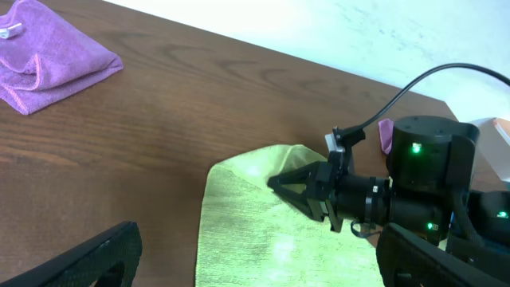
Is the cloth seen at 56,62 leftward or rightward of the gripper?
Left

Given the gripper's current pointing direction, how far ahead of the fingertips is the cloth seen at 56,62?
0.244 metres

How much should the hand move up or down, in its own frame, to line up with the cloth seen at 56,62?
0.026 metres up

